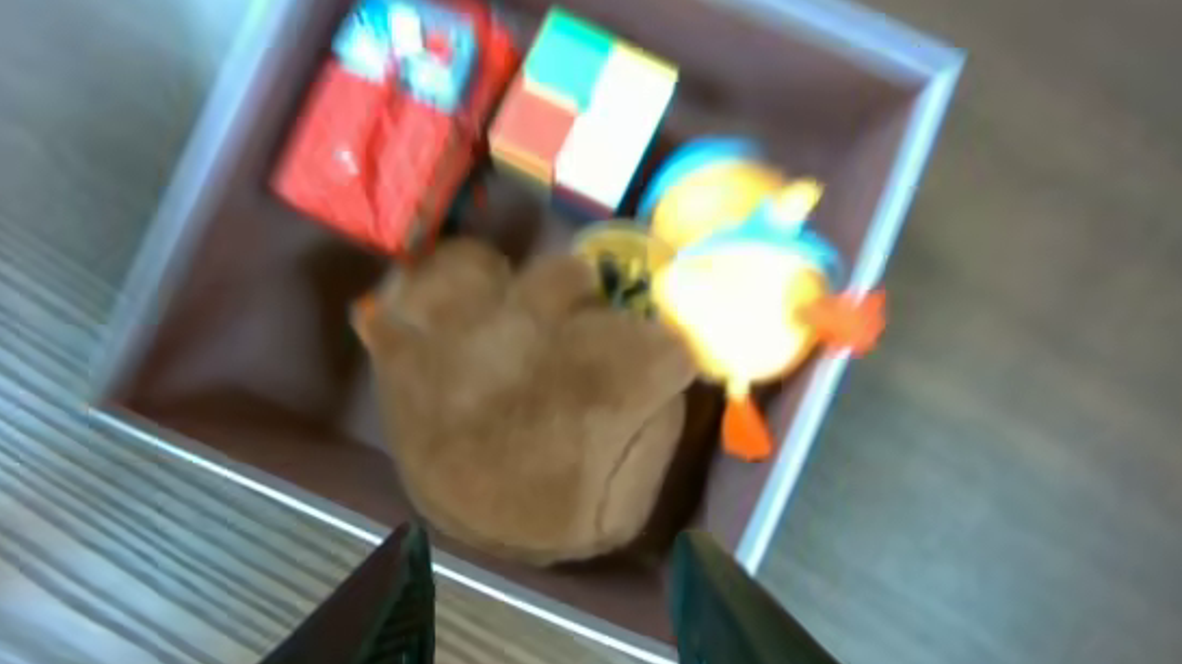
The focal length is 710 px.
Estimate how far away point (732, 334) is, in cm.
21.2
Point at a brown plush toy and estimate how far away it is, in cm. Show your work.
Location: (533, 381)
Edge pixels: (375, 365), (677, 440)
Apparent size = √((677 - 375)² + (440 - 365)²) = 311 px
Real size ≈ 9.8 cm
Depth = focal length · real size / apparent size = 710 · 9.8 / 311 = 22.4 cm
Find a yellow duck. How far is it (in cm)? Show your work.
Location: (743, 286)
Edge pixels: (677, 326), (832, 248)
Apparent size = √((832 - 677)² + (326 - 248)²) = 174 px
Real size ≈ 5.4 cm
Depth = focal length · real size / apparent size = 710 · 5.4 / 174 = 22.0 cm
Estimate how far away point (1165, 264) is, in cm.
30.3
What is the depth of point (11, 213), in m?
0.29
